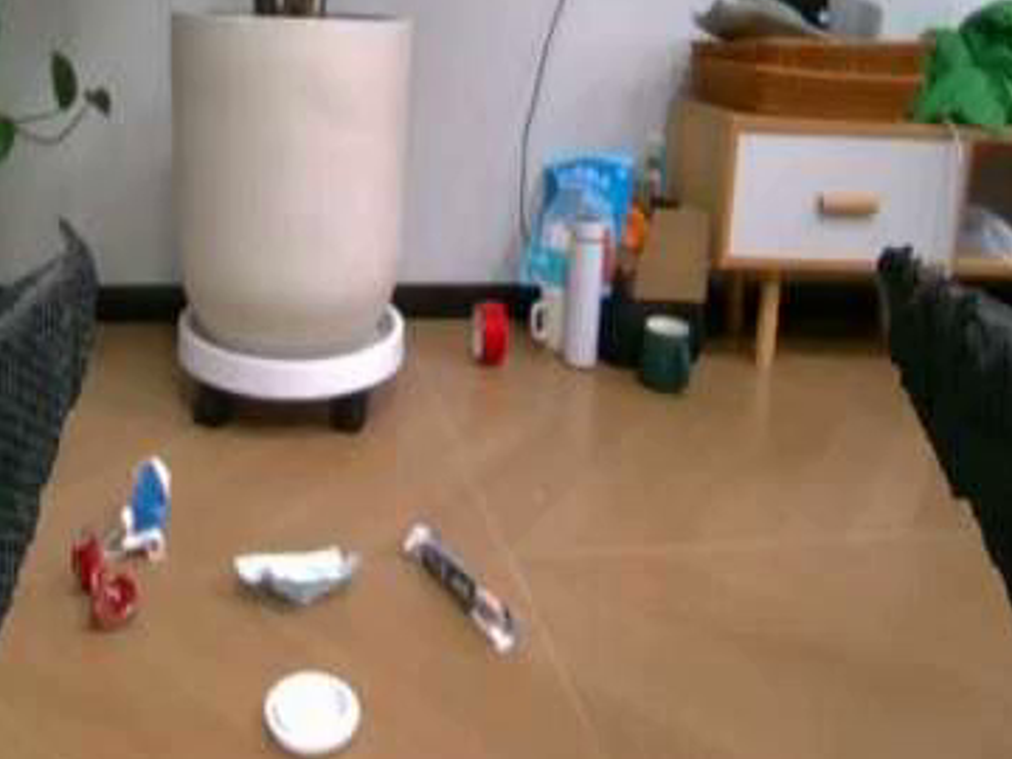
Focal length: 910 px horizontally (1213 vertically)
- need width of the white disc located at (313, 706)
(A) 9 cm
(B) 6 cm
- (A) 9 cm
